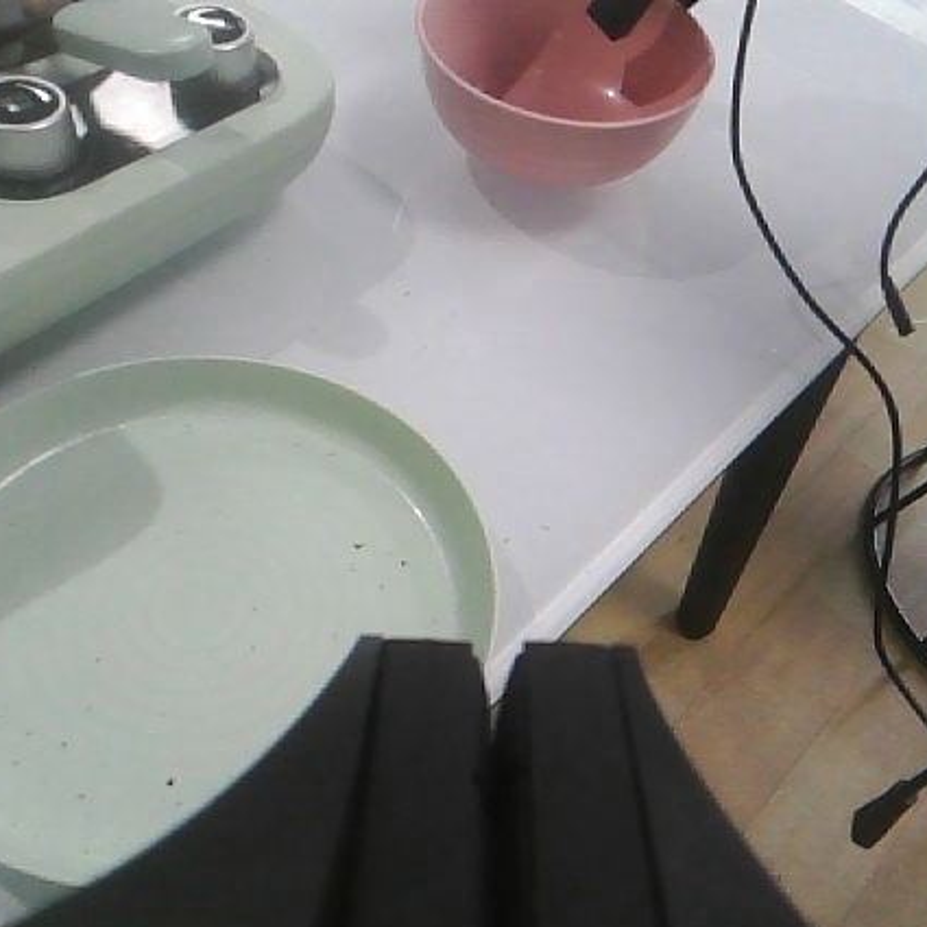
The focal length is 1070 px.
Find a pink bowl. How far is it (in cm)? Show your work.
Location: (557, 121)
Opposite edges: (430, 93), (703, 93)
Size in the image = 703 - 430 = 273 px
Physical size ~ 12.2 cm
Depth = focal length * physical size / size in the image = 1070 * 12.2 / 273 = 47.8 cm
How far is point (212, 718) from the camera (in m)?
0.315
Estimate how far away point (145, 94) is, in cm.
40.5
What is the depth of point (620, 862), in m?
0.078
